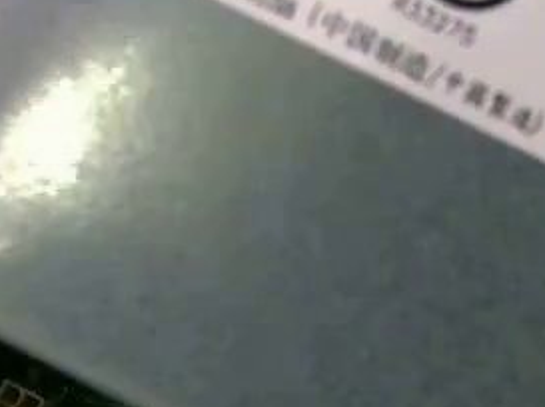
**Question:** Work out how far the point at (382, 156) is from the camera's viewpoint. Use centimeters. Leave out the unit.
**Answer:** 3.7

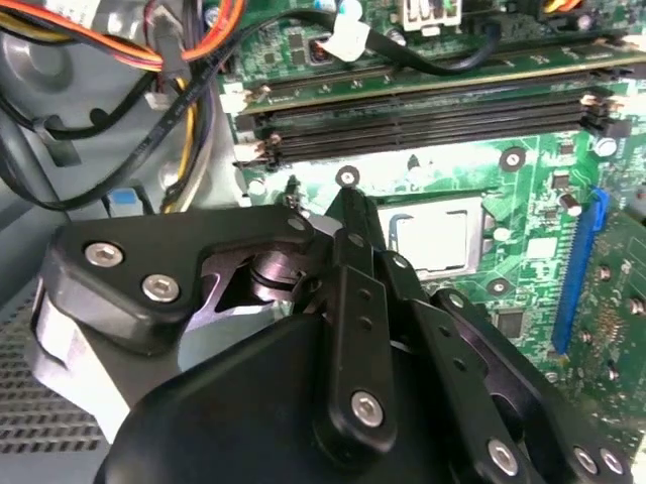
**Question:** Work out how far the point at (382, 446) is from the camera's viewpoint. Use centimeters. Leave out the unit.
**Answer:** 5.9

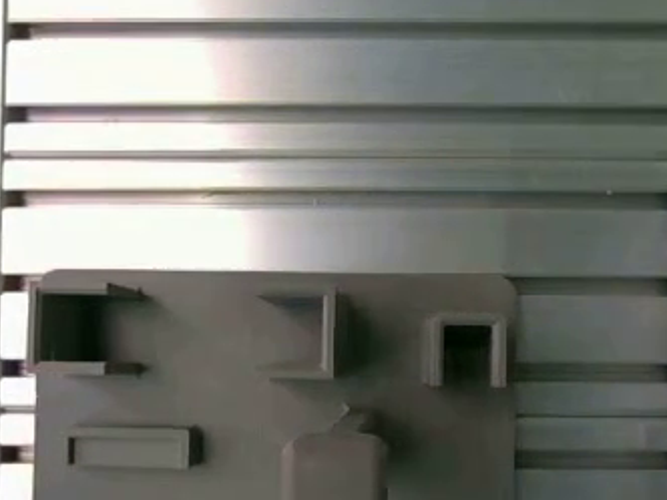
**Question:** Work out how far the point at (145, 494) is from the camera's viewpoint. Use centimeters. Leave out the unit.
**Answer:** 35.7

